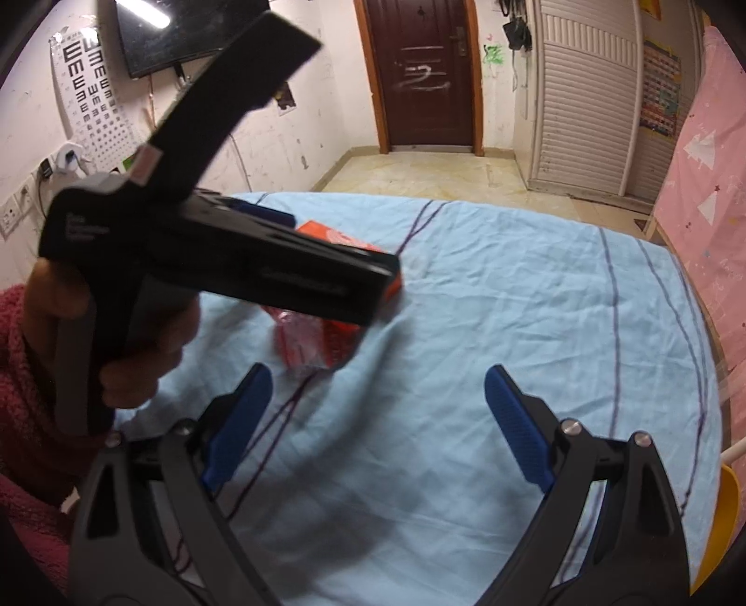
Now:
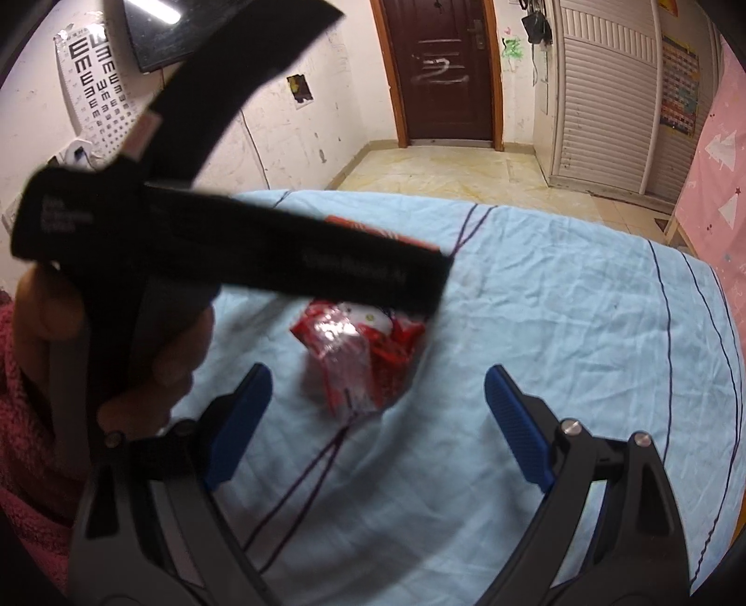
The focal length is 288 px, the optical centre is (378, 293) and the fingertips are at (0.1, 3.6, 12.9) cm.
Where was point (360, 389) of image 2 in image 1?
[312, 349]
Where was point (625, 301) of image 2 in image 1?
[568, 280]
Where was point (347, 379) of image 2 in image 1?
[300, 338]
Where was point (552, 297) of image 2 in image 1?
[493, 277]
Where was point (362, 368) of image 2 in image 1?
[314, 330]
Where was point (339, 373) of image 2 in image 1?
[294, 335]
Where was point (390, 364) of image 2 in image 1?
[340, 330]
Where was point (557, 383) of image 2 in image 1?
[494, 349]
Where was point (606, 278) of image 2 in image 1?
[549, 260]
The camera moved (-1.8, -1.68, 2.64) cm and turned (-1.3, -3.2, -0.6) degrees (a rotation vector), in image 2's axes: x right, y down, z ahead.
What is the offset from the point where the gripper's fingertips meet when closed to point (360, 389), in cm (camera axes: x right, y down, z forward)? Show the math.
Match in image 1: (312, 349)
Lens distortion: small
Without the rotation = (312, 349) rotated by (1.3, 3.2, 0.6) degrees = (328, 341)
Parallax in y = 341 - 389 = -48 px
Pixels from centre = 341 - 293 = 48 px
Depth = (focal length * move down - pixels from centre * move ahead) / parallax = (288 * (-1.68) - 48 * 2.64) / (-48) = (-483.84 - 126.72) / (-48) = -610.56 / (-48) = 12.7 cm
Right of the camera ≈ -0.8 cm
Down from the camera ≈ 4.4 cm
Offset = (right, down, depth) - fingertips = (-0.8, 4.4, 12.7) - (0.1, 3.6, 12.9) = (-0.9, 0.8, -0.2) cm
If I closed now, would that point be between the fingertips? yes
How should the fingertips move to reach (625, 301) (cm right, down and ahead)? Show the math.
Match in image 1: (568, 280)
Lens distortion: too large to triangulate
Estimated depth ≈ 13.6 cm
Right of the camera ≈ 16.2 cm
Down from the camera ≈ 0.5 cm
Offset = (right, down, depth) - fingertips = (16.2, 0.5, 13.6) - (0.1, 3.6, 12.9) = (16.1, -3.1, 0.7) cm
If I closed now, would that point be between the fingertips? no
